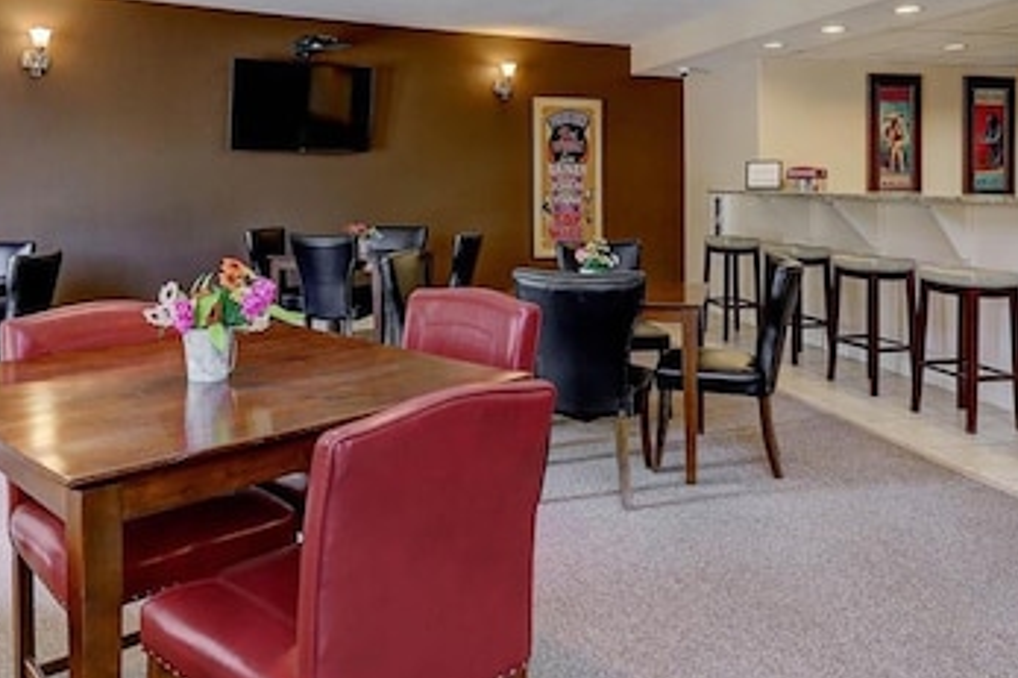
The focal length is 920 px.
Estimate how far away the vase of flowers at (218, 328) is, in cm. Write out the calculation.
Edges: (271, 278), (189, 382)
Real size ≈ 28.2 cm
Size in pixels = √((271 - 189)² + (382 - 278)²) = 132 px
Depth = focal length · real size / size in pixels = 920 · 28.2 / 132 = 196.5 cm
